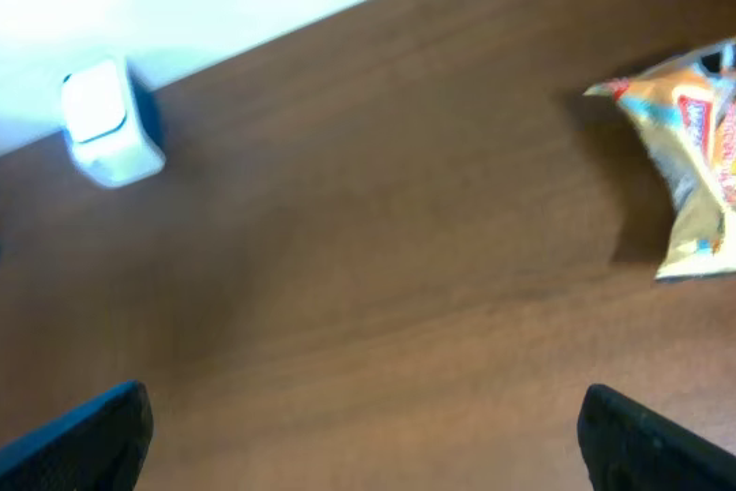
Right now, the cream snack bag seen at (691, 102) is 37 cm from the gripper tips.
